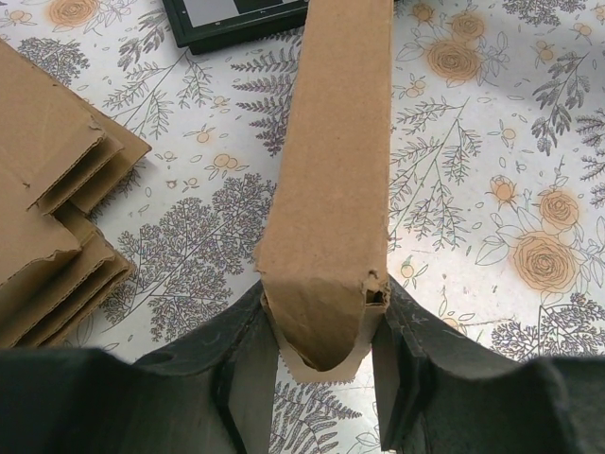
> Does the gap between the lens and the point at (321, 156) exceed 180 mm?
no
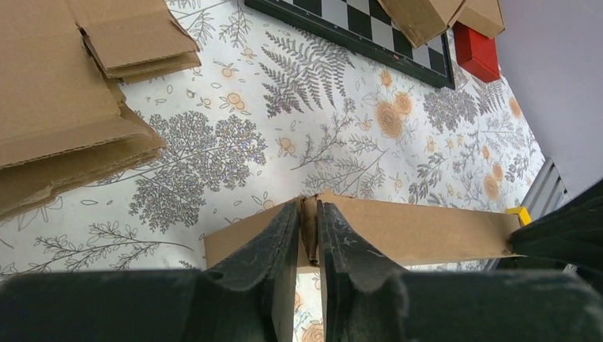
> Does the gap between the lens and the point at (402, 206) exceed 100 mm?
yes
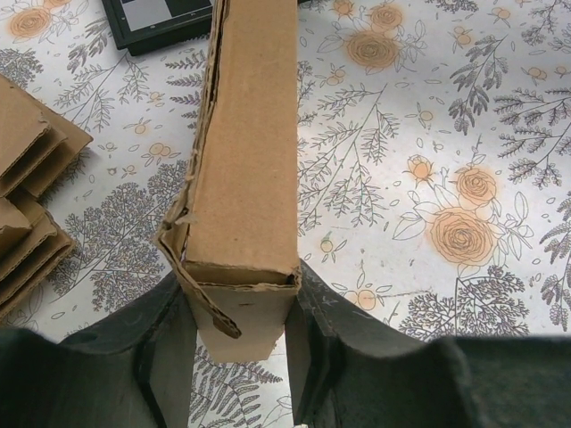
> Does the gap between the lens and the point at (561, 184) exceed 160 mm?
yes
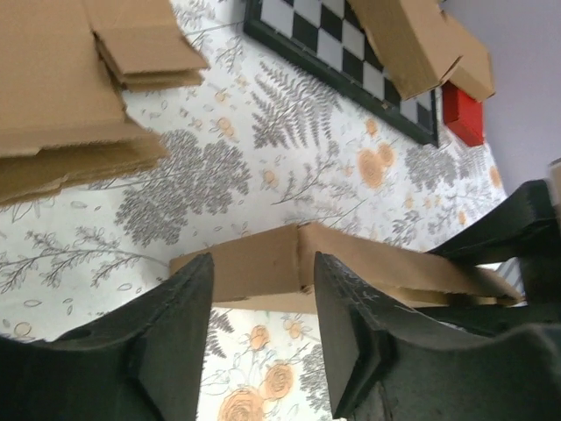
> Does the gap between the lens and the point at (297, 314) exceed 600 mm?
no
